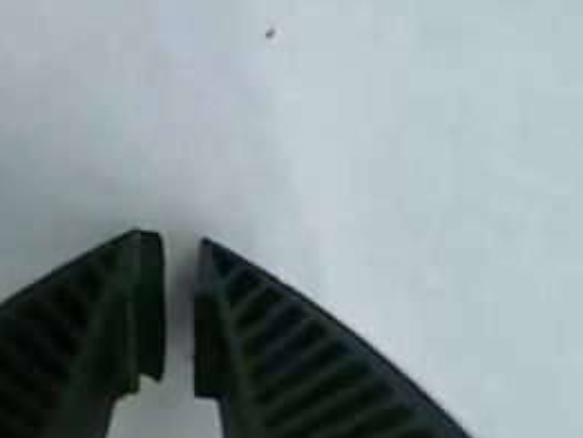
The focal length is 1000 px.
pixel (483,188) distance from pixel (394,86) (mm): 19
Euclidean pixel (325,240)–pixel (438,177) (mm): 18
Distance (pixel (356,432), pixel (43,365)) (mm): 33
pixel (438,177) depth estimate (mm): 139
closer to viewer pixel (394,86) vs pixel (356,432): pixel (356,432)
